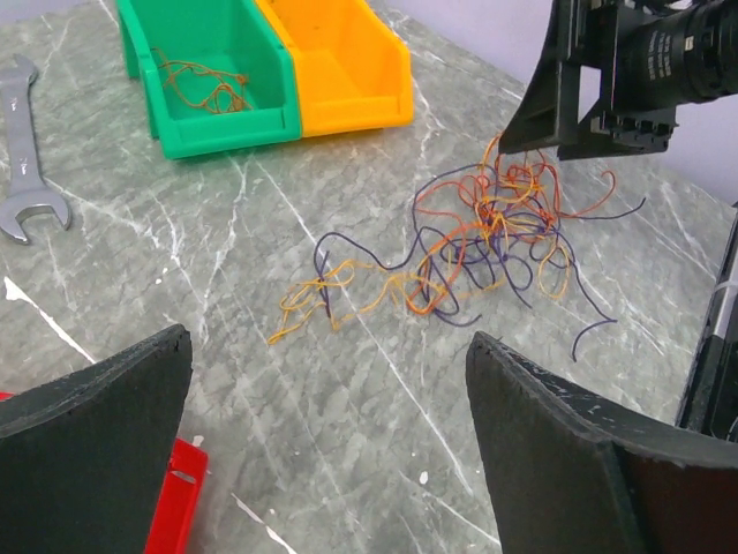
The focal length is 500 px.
The point at (209,398) closer than the point at (502,263)?
yes
Please report the distance between the lens and the point at (315,499).
29.2 cm
Where along the depth axis is the point at (693,133), counting from the camera?
61.9 cm
What's the 3D distance the point at (502,263) to the point at (209,398)?
27.4 cm
Does the point at (581,214) or the point at (257,485) sit farther from the camera?
the point at (581,214)
Tell me the distance between the camera and the point at (612,420).
8.4 cm
Tell me how far it is between the point at (257,485) and the point at (612,420).
25.1 cm
